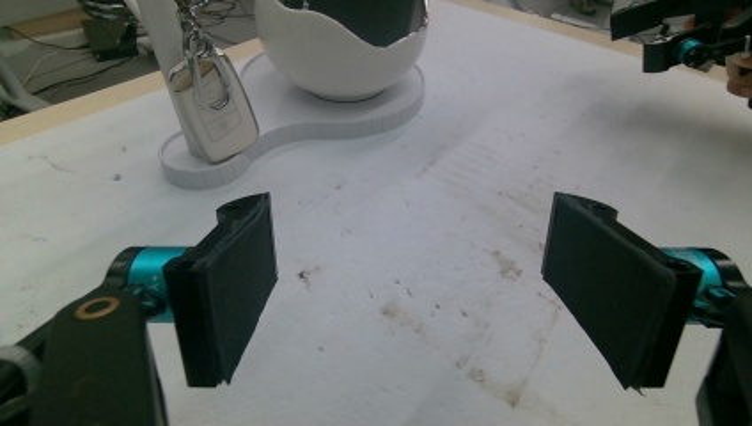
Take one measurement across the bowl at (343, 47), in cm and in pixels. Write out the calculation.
Physical span ≈ 11.8 cm
Opposite edges: (265, 50), (421, 50)
Apparent span = 421 − 265 = 156 px
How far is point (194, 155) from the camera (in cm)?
26.0
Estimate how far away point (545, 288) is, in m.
0.216
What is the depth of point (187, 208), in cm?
24.4
